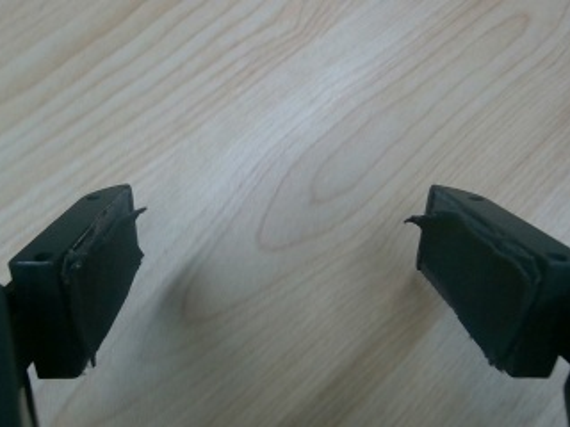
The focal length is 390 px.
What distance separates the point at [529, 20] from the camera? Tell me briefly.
Roughly 14.7 cm from the viewpoint.
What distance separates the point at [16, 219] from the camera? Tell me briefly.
Roughly 12.6 cm from the viewpoint.
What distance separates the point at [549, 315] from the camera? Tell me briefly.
Roughly 7.1 cm from the viewpoint.
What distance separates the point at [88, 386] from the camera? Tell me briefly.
Roughly 10.9 cm from the viewpoint.
